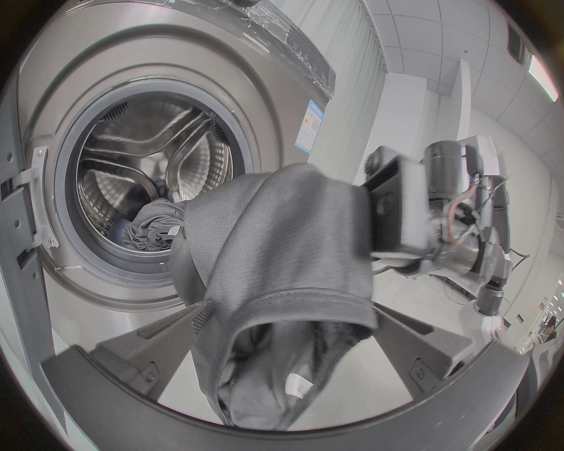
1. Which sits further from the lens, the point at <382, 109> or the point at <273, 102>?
the point at <382, 109>
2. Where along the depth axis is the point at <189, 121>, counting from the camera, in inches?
14.1 inches
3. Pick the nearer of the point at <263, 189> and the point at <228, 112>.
the point at <263, 189>
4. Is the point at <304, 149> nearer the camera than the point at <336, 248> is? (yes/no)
no
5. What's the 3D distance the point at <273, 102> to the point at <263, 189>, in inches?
9.1 inches
